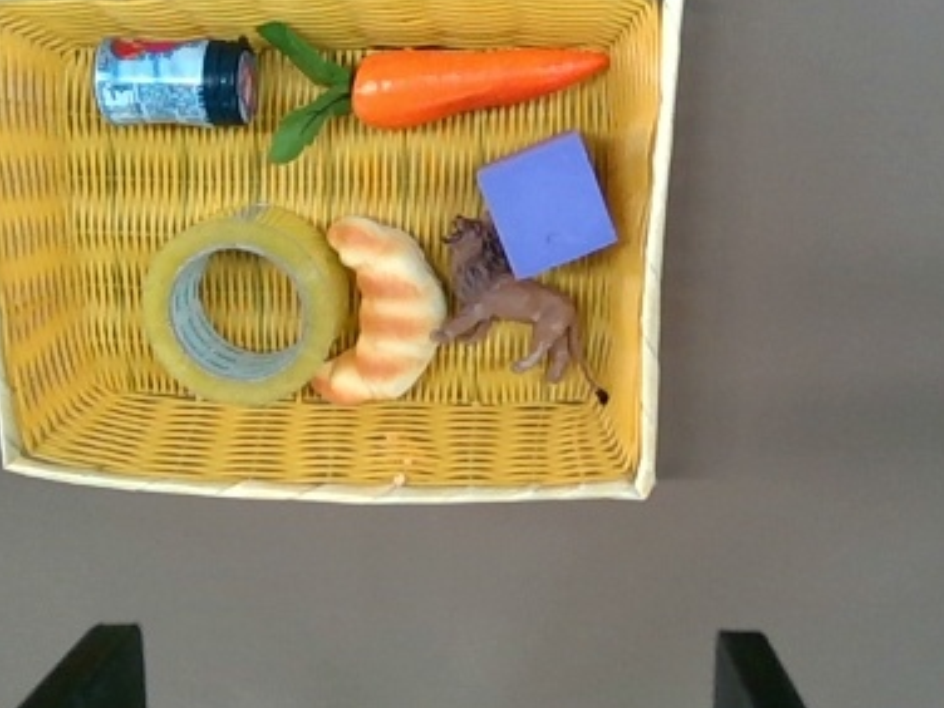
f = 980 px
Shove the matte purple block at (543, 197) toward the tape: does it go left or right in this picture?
left

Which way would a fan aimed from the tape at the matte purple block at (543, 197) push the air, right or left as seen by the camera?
right

